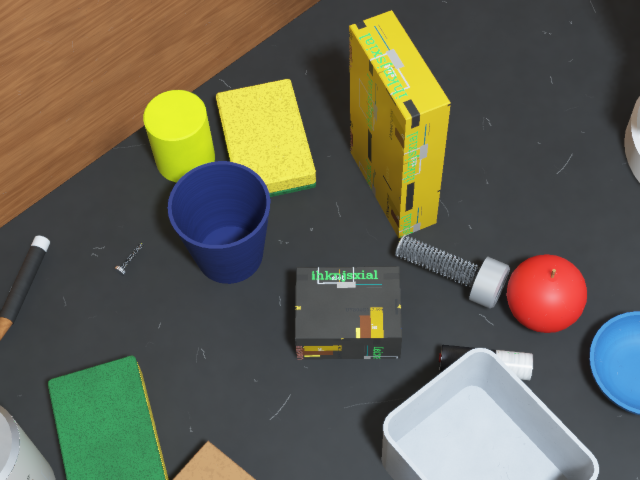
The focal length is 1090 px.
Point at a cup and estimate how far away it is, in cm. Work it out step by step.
Position in the image: (222, 219)
Endpoints: (195, 168), (258, 266)
Apparent size = √((258 - 195)² + (266 - 168)²) = 117 px
Actual size ≈ 9.7 cm
Distance = focal length · actual size / apparent size = 1090 · 9.7 / 117 = 90.4 cm
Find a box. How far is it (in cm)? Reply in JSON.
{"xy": [396, 122], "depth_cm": 79.3}
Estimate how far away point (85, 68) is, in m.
1.26
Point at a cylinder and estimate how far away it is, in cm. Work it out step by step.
Position in the image: (178, 133)
Endpoints: (150, 142), (208, 126)
Apparent size = √((208 - 150)² + (142 - 126)²) = 60 px
Actual size ≈ 5.0 cm
Distance = focal length · actual size / apparent size = 1090 · 5.0 / 60 = 90.8 cm
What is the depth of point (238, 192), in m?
0.89
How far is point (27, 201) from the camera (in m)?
1.35
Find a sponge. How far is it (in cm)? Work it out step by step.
Position in the image: (268, 135)
Endpoints: (227, 149), (304, 131)
Apparent size = √((304 - 227)² + (149 - 131)²) = 79 px
Actual size ≈ 6.9 cm
Distance = focal length · actual size / apparent size = 1090 · 6.9 / 79 = 95.2 cm
